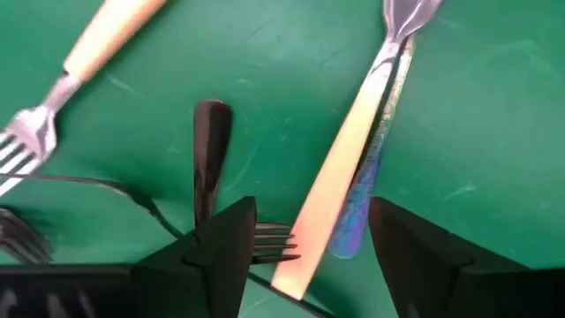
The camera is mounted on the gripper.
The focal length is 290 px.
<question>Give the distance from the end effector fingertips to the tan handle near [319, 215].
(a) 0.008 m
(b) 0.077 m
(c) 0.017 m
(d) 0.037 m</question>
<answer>(d)</answer>
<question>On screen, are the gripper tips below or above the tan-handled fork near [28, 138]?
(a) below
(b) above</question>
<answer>(a)</answer>
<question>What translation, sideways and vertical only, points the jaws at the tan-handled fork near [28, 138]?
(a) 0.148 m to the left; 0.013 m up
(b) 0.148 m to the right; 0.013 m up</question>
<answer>(a)</answer>
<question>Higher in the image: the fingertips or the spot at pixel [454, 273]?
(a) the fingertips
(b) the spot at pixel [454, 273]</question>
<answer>(a)</answer>
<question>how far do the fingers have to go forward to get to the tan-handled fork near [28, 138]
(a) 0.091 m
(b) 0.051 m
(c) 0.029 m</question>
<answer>(b)</answer>
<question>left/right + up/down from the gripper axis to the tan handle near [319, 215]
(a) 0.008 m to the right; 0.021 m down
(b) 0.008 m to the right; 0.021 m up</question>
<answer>(a)</answer>
